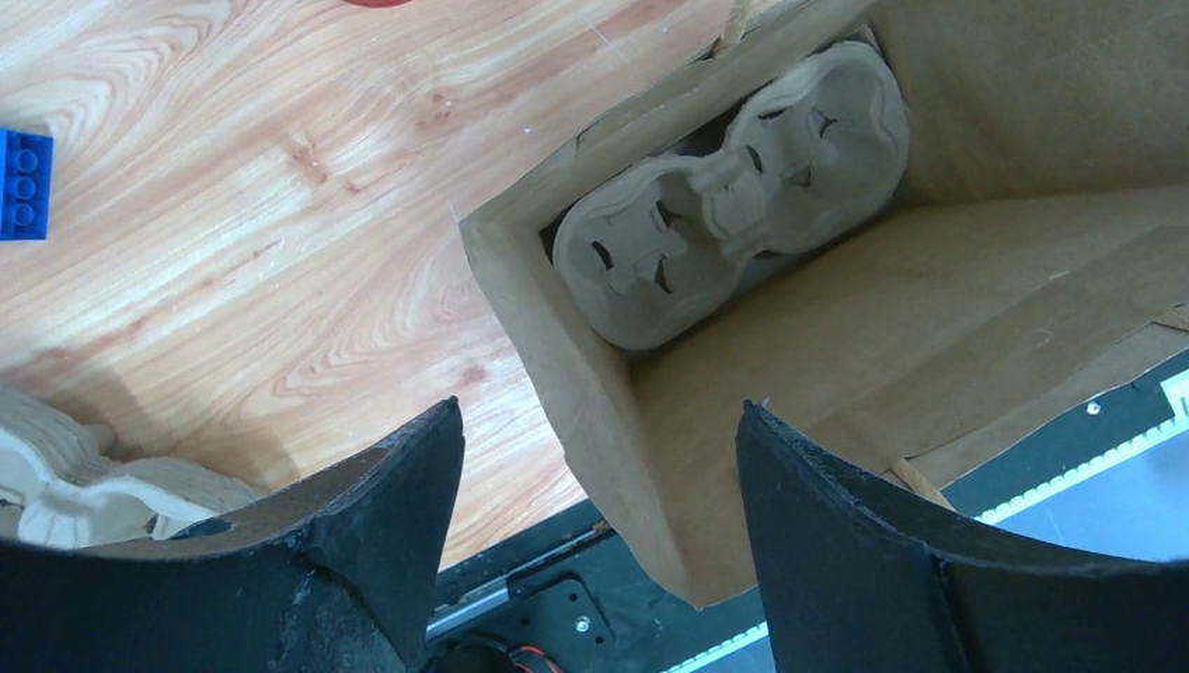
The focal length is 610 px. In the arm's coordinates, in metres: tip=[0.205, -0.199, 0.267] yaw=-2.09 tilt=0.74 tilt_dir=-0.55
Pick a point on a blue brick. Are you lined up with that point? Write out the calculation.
Blue brick: pixel (31, 168)
Where the gripper would land if lowered straight down: (598, 402)
Error right in the picture: about -0.336 m
Error up in the picture: about 0.083 m
Picture right, in the arm's axes = (cos(yaw), sin(yaw)) = (cos(-2.09), sin(-2.09)) = (-0.496, -0.868)
Picture up, in the arm's axes = (-sin(yaw), cos(yaw)) = (0.868, -0.496)
Move = error right * picture right + error up * picture up = -0.336 * (-0.496, -0.868) + 0.083 * (0.868, -0.496) = (0.239, 0.250) m
Target = tip + move = (0.205, -0.199) + (0.239, 0.250) = (0.444, 0.051) m
Length of the move = sqrt(0.239^2 + 0.250^2) = 0.346 m
Lined up (within 0.02 m)? 0.346 >= 0.02, so no
